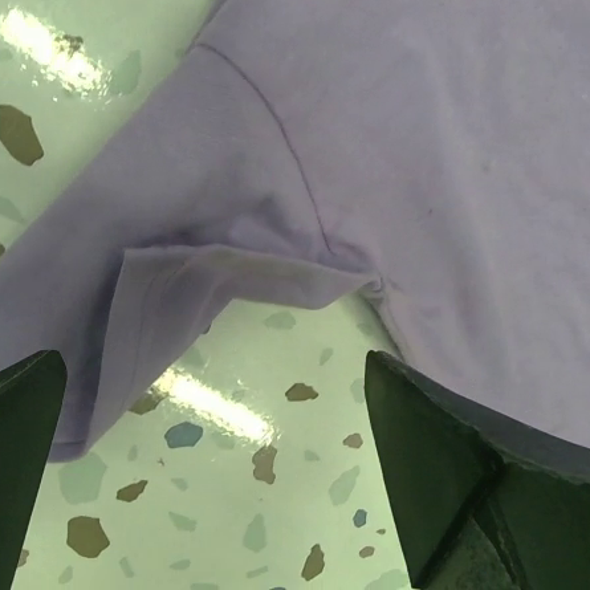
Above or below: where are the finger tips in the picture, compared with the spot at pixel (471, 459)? Above.
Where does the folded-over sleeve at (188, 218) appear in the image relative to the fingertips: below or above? Above.
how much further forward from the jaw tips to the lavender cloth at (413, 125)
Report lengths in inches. Approx. 4.3 in.
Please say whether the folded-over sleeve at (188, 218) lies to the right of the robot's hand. No.
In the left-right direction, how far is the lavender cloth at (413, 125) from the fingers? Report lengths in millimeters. Right: 81 mm.
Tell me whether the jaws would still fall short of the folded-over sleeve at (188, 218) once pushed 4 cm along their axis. Yes.
